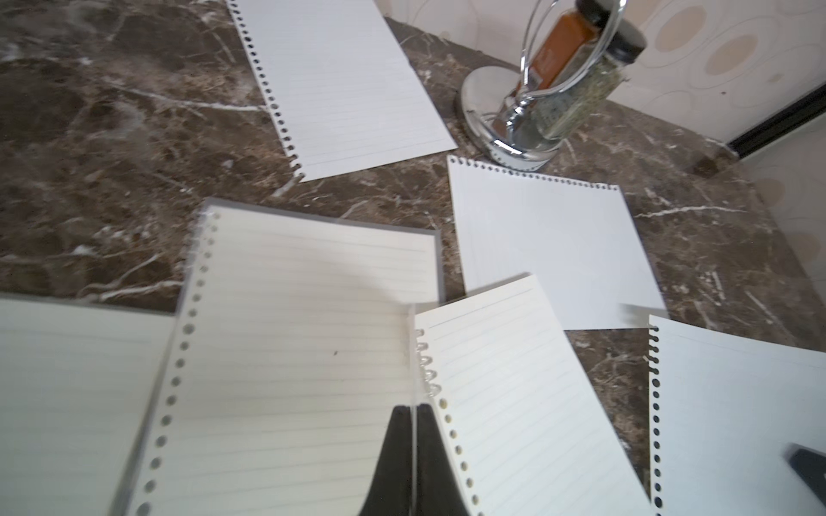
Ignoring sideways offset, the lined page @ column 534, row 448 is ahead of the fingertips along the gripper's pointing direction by 7.2 centimetres.
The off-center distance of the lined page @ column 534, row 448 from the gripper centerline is 9.5 centimetres right.
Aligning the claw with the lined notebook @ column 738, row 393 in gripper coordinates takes 35.3 centimetres right and 17.4 centimetres down.
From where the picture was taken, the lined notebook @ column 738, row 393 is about 31.0 centimetres away.
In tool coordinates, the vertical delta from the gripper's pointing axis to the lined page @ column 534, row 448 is 13.2 centimetres down.
